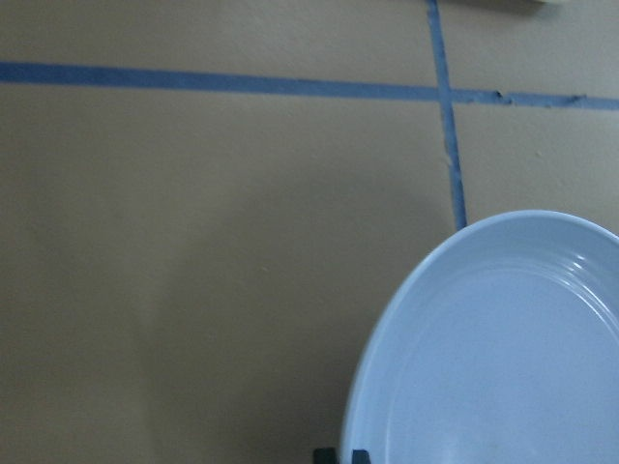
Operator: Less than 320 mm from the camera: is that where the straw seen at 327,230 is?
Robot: The camera can't see the straw from here.
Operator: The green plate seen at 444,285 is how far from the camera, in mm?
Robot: I'd need a view that shows the green plate, and this one doesn't.
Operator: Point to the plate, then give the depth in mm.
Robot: 502,358, 205 mm
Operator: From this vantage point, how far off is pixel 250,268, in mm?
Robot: about 243 mm
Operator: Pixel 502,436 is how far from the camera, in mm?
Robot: about 200 mm
